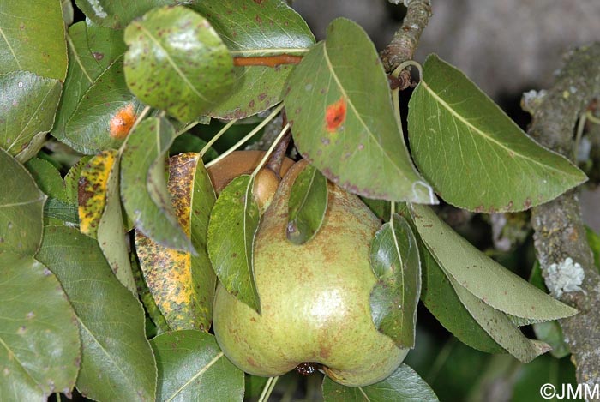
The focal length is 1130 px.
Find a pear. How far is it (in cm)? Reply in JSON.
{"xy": [310, 298], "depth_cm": 41.8}
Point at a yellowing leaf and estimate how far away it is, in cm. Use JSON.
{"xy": [178, 267], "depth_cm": 44.8}
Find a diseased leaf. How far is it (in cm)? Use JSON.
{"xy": [351, 119], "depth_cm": 39.7}
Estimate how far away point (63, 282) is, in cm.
43.7
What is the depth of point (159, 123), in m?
0.387
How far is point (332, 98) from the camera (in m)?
0.403
